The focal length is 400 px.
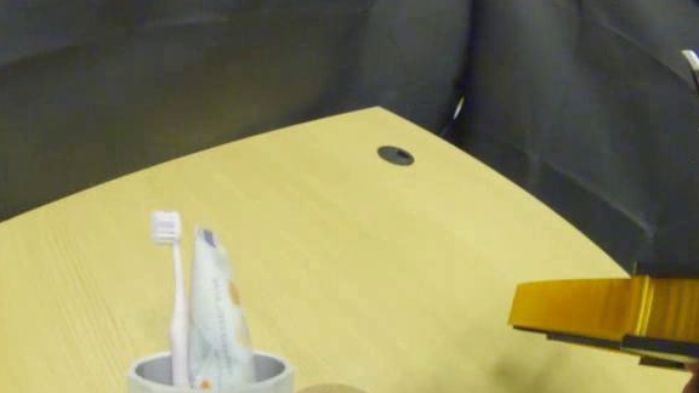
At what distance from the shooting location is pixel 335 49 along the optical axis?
1.842 ft

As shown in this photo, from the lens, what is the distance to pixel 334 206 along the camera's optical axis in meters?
0.485

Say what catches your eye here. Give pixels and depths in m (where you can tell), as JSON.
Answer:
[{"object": "black cloth wall", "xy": [106, 44], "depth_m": 0.330}, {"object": "cup", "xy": [209, 389]}, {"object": "toothpaste", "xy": [217, 317]}]

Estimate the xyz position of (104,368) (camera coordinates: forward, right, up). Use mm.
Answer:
(236, -191, -160)

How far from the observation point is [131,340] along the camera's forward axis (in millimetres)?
266

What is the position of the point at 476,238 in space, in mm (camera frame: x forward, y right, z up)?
(493, 172, -54)

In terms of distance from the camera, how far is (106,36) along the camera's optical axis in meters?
0.326

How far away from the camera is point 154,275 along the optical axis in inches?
13.04

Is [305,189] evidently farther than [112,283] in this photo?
Yes

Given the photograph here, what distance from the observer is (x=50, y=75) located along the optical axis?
30.0cm

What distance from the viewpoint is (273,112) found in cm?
55.1

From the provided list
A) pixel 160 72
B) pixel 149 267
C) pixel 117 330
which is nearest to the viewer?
pixel 117 330

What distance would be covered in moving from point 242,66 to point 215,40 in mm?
57

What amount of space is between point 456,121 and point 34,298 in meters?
0.887

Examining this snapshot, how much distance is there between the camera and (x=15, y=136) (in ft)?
0.977

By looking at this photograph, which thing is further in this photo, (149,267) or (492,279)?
(492,279)

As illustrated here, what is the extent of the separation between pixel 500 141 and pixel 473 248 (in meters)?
0.410

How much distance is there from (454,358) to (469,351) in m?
0.021
